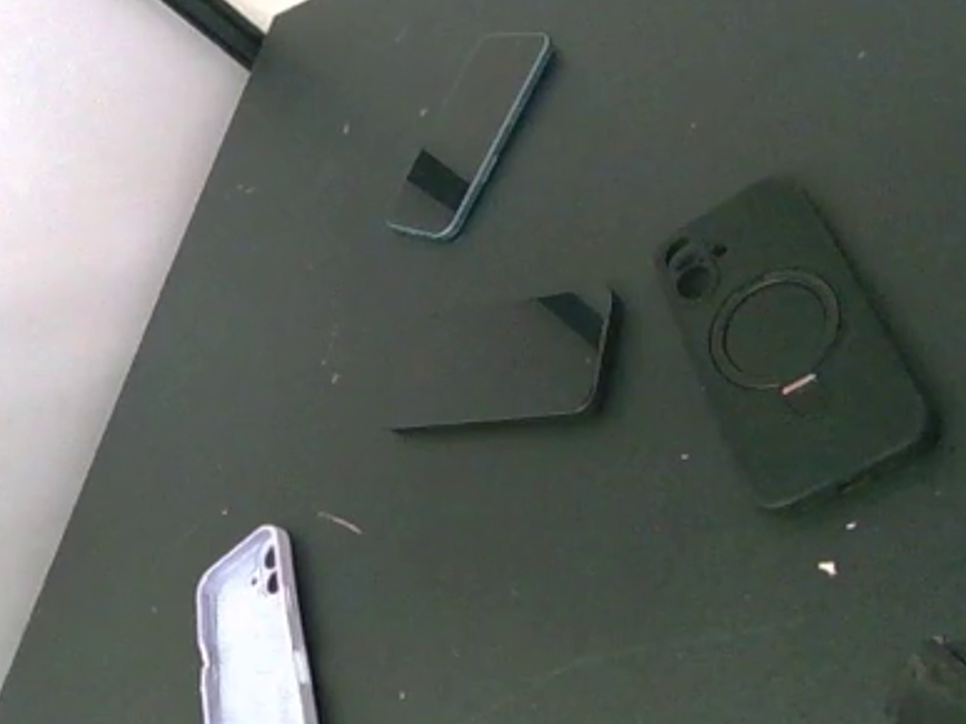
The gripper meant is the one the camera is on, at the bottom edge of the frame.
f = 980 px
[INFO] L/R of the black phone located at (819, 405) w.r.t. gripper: Right.
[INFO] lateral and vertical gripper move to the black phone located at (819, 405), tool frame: Right by 15.5 cm, then down by 11.1 cm.
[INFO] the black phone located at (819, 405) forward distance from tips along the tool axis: 26.4 cm.
